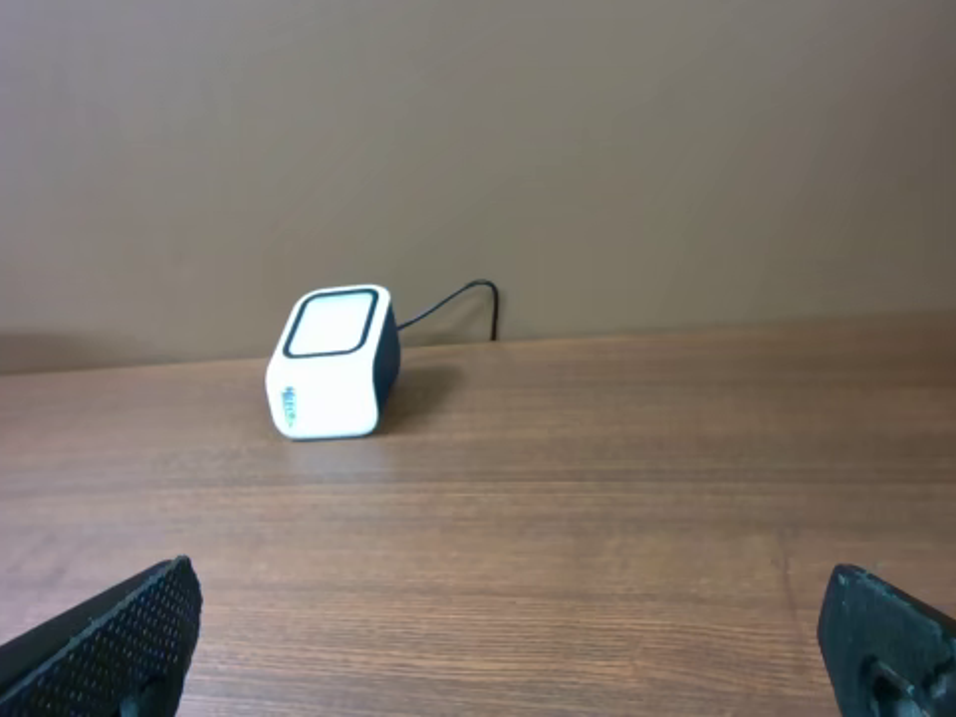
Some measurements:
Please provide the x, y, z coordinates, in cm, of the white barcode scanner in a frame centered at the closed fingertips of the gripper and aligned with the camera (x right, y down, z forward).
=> (-13.4, -3.4, 41.0)
